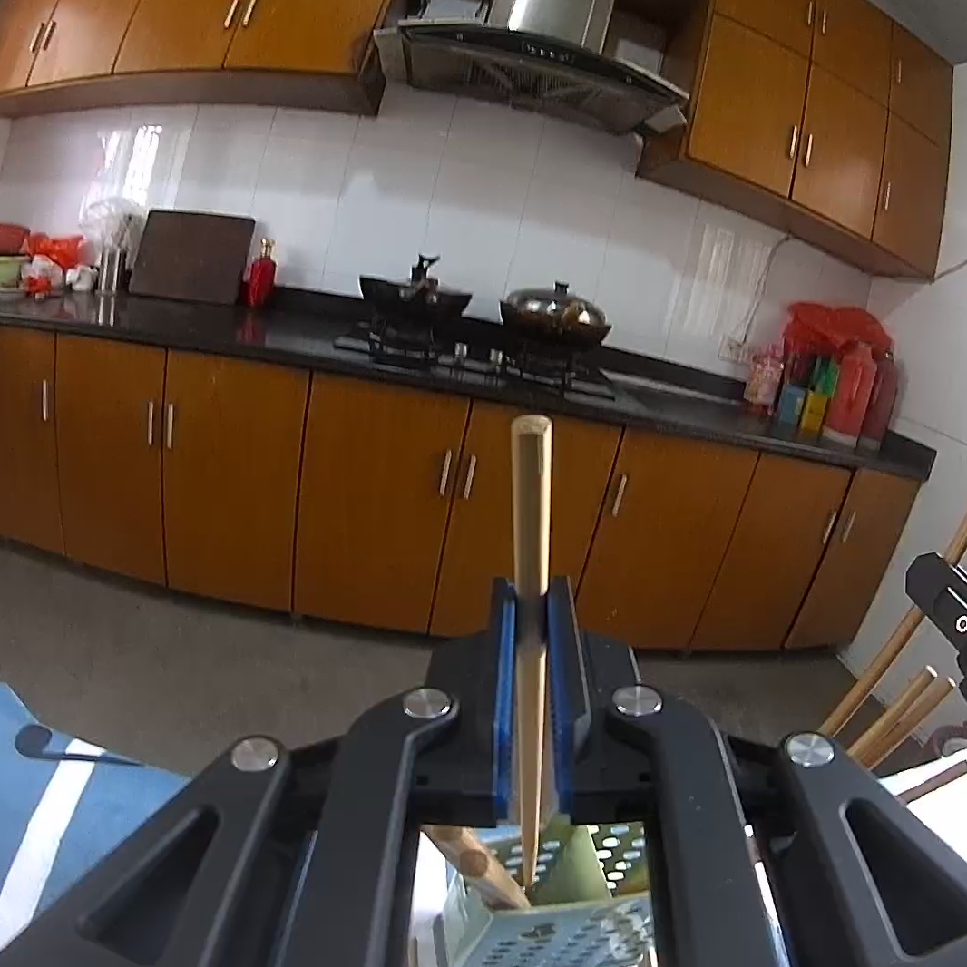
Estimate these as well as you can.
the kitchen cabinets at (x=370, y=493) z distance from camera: 128.9 cm
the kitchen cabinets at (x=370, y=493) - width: 36.9 cm
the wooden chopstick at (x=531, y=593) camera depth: 11.4 cm
